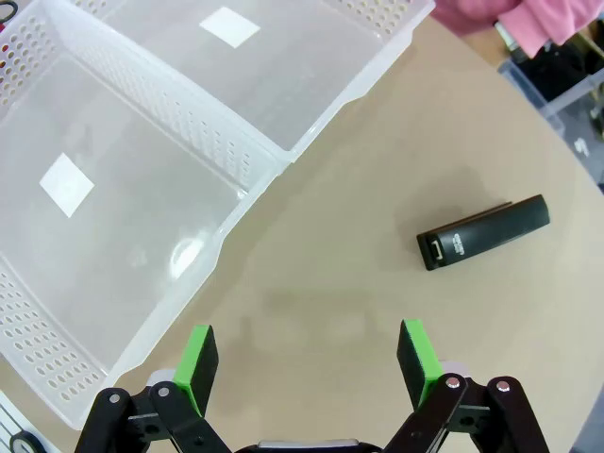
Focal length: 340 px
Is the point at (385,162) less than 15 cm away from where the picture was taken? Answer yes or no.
No.
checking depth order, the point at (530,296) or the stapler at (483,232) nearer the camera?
The stapler at (483,232).
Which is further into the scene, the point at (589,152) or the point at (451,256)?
The point at (589,152).
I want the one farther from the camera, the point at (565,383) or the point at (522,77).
The point at (522,77).
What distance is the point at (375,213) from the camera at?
Roughly 28.0 cm.
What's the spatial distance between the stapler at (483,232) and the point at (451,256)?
Roughly 3.3 cm.
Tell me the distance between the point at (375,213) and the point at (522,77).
Roughly 161.6 cm.
